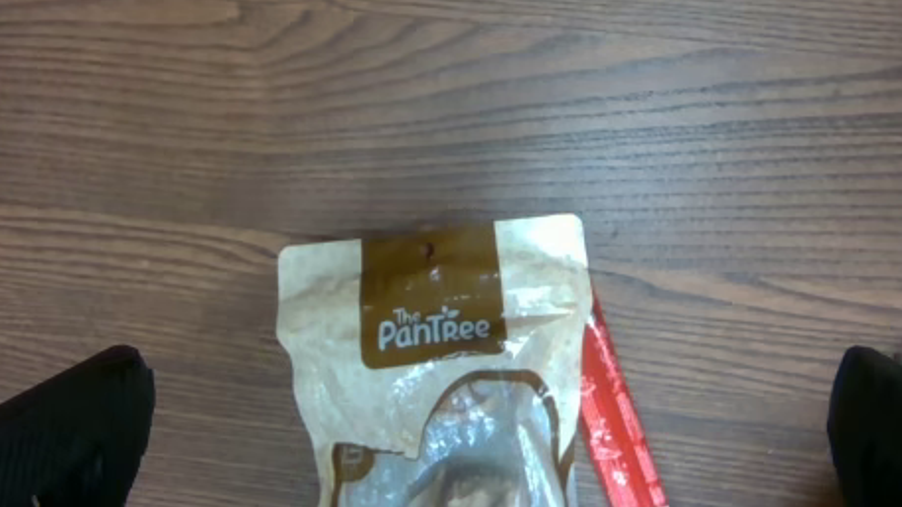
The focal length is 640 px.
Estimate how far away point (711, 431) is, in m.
0.324
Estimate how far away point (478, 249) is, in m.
0.319
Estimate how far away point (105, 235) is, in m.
0.341
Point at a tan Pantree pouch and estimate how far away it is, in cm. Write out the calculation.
Pixel: (433, 316)
Edge pixels: (293, 362), (579, 362)
Size in the image = 579 − 293 = 286 px
Physical size ≈ 14.2 cm
Depth = focal length × physical size / size in the image = 640 × 14.2 / 286 = 31.8 cm
